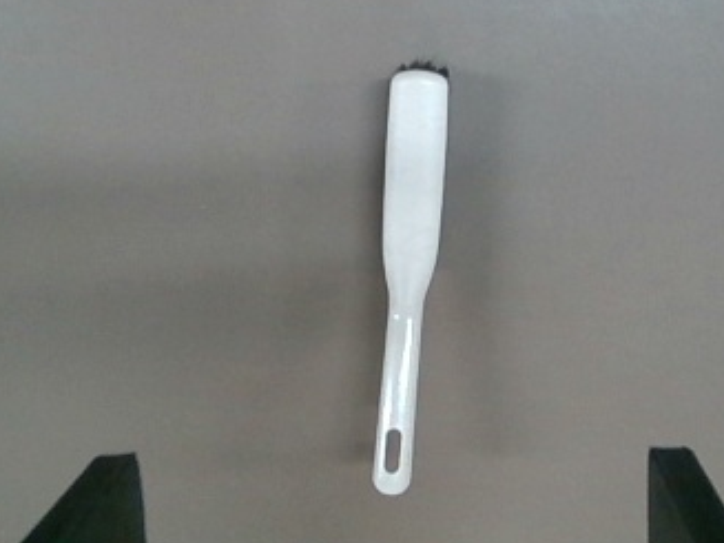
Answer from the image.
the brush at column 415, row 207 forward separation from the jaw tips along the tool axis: 398 millimetres
